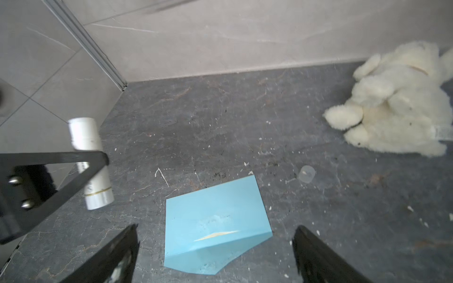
### In a swap of the light blue envelope and the plush toy, is the light blue envelope's trip across the image toward the right or left?
Right

### In which direction, rightward or leftward from the camera, would a sideways sweep of the light blue envelope bring it into contact with the plush toy?
Rightward

### Reading the photo as a north-up map, which of the light blue envelope or the plush toy would you reach first when walking in from its southern edge?
The light blue envelope

### Working up from the photo's lower edge, would the plush toy be met sooner than the light blue envelope?
No

